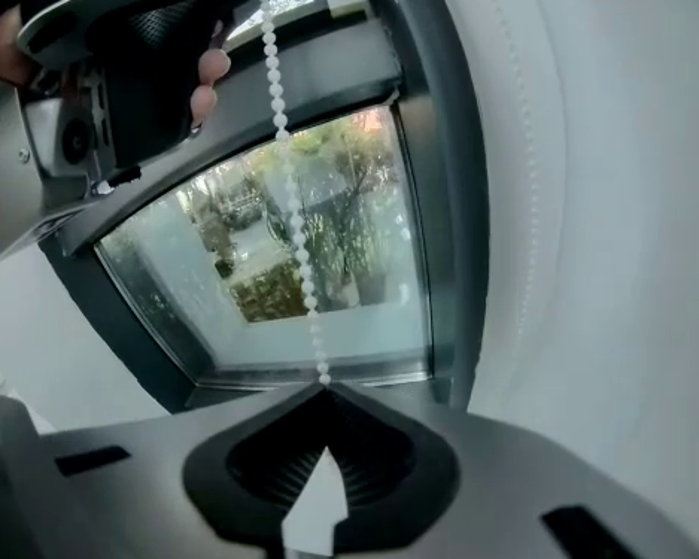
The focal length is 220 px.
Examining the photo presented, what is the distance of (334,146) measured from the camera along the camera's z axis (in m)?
0.29

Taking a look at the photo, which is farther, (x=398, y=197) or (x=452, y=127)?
(x=398, y=197)

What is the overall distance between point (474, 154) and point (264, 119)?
19.1 cm

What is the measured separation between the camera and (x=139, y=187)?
0.21 meters

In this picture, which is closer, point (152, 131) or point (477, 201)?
point (152, 131)

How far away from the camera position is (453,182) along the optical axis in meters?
0.16

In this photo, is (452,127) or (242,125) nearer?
(452,127)

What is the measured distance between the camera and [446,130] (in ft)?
0.45

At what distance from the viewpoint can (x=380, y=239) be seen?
0.36 meters

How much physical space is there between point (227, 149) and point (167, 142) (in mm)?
178

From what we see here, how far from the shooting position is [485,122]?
13.0cm

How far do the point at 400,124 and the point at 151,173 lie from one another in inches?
12.74

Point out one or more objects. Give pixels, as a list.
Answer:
- bead chain [291,193]

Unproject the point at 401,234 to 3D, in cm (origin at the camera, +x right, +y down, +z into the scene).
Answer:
(8.3, -7.0, 34.9)

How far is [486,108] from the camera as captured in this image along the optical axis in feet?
0.40

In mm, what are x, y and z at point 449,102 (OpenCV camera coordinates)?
(73, -123, 127)

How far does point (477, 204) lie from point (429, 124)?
74 mm

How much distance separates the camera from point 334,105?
199mm
